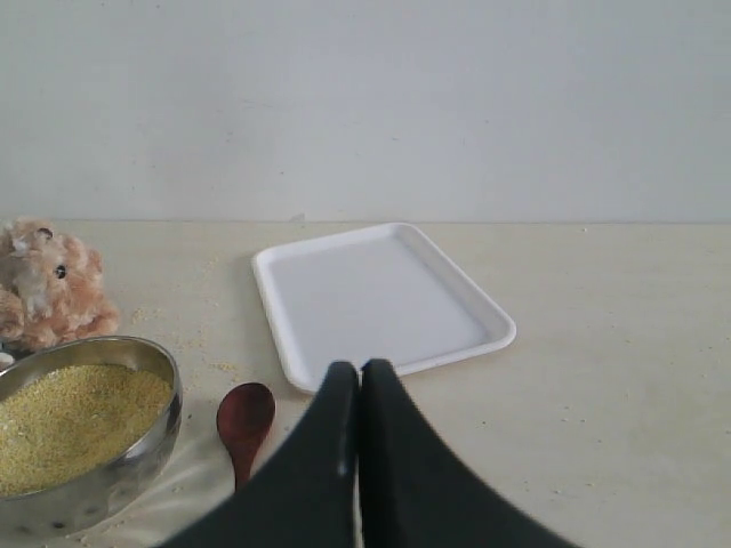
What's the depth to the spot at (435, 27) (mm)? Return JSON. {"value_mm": 576}
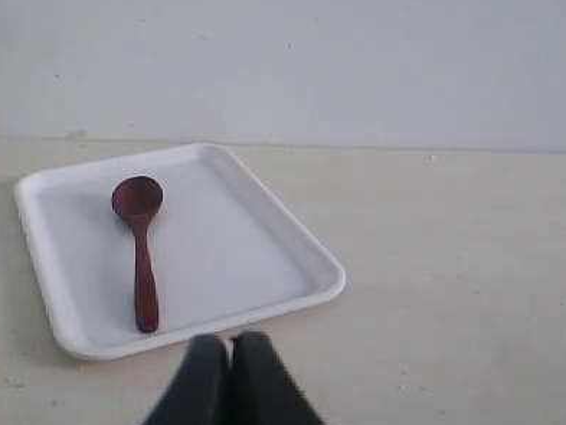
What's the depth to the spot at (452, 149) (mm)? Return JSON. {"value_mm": 695}
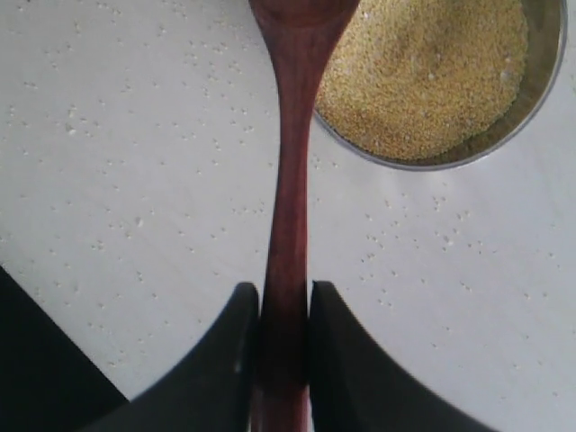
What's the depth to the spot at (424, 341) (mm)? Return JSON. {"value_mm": 306}
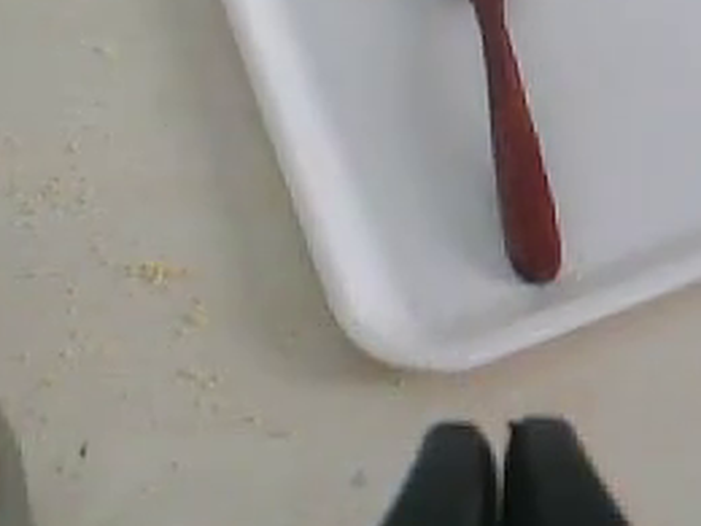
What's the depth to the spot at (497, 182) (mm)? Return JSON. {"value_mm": 382}
